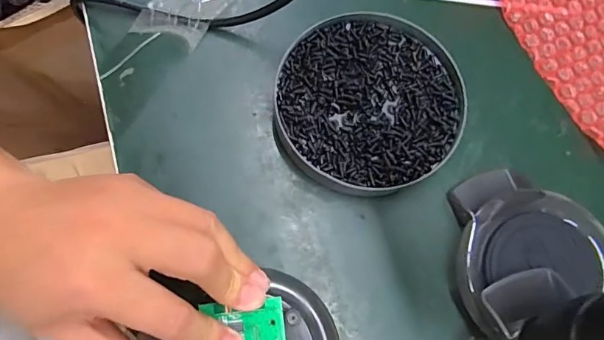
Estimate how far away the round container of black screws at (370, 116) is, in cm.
27.9
